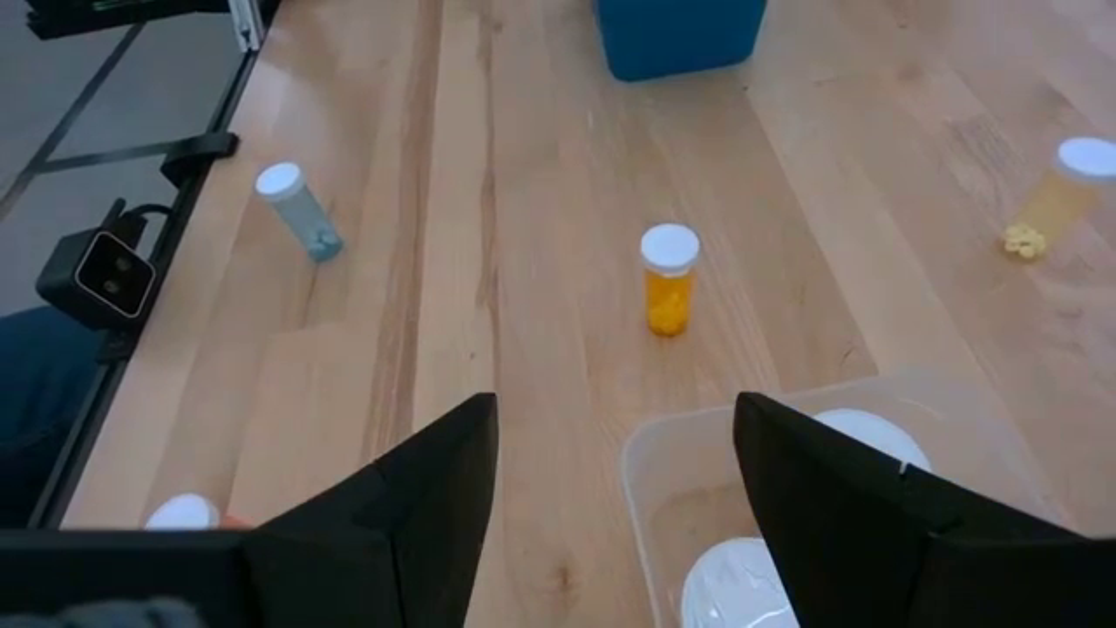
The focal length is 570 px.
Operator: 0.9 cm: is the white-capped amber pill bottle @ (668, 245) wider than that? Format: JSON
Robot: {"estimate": true}
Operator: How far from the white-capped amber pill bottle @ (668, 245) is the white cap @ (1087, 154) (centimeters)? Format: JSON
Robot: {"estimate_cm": 19.2}
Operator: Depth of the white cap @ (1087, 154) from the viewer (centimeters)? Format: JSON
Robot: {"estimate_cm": 25.2}
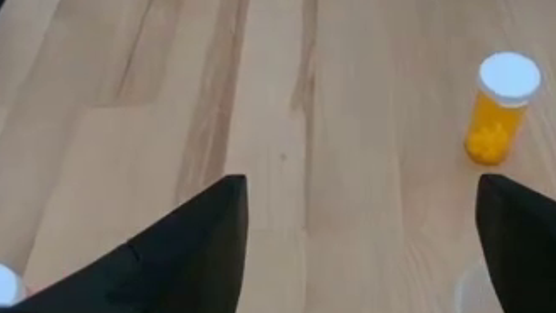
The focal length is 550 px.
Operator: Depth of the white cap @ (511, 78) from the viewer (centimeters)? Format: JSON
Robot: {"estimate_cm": 24.0}
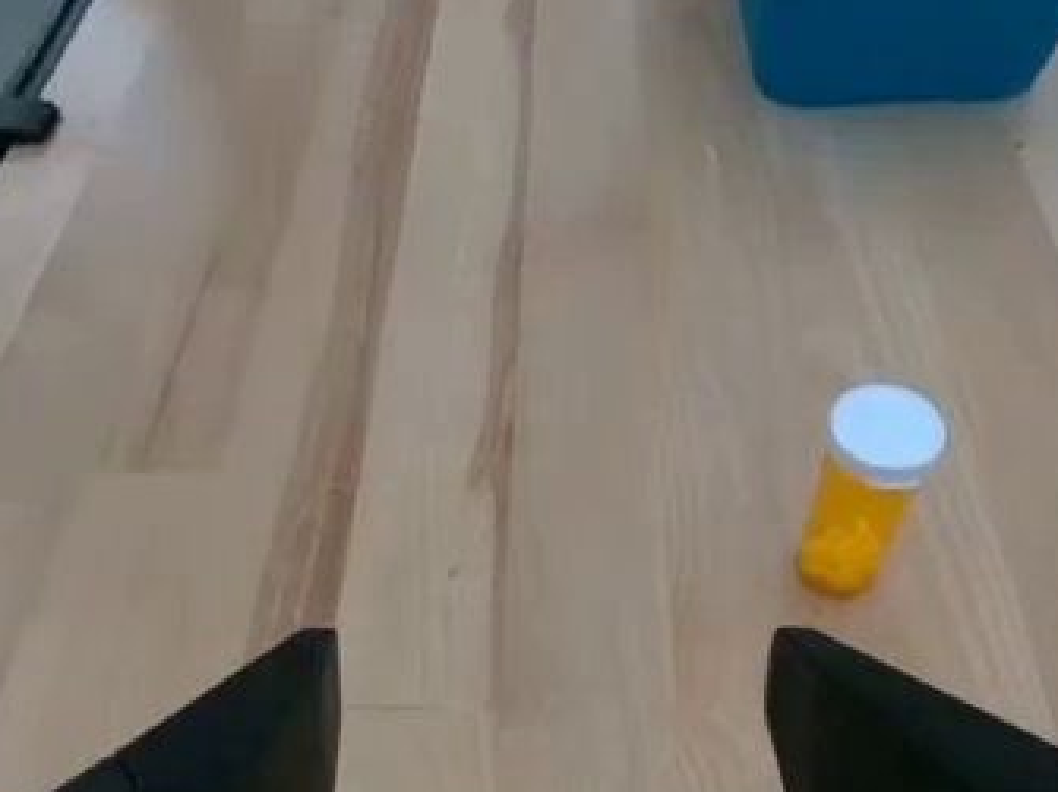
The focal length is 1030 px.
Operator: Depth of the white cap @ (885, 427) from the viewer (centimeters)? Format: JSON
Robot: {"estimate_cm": 23.7}
